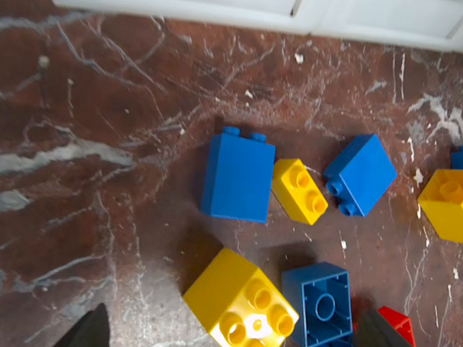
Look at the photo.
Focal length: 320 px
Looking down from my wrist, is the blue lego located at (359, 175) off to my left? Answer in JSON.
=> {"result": false}
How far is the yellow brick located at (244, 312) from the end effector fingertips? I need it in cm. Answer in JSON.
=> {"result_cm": 4.2}
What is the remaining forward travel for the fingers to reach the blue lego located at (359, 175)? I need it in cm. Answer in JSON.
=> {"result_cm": 10.3}
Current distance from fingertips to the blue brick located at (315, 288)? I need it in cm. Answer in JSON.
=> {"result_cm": 9.9}
